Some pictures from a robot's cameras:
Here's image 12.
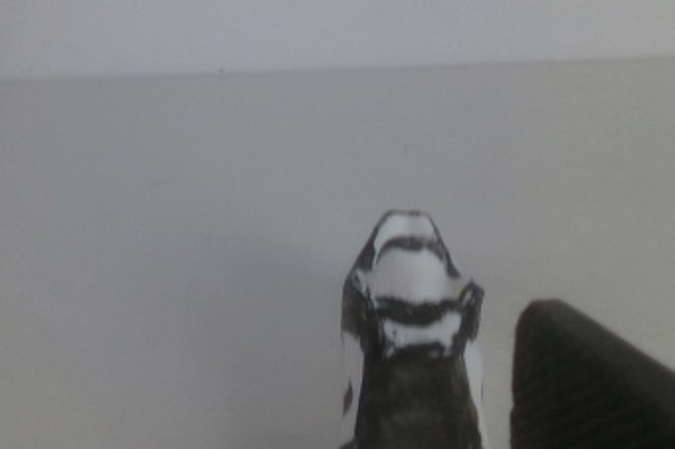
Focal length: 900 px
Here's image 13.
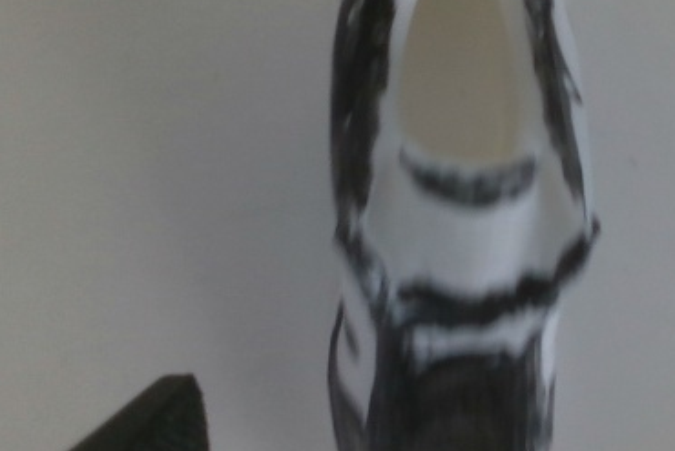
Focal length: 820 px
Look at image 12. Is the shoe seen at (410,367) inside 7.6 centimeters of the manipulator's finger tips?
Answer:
no
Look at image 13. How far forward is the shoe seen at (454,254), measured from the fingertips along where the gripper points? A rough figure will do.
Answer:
5 centimeters in the pointing direction.
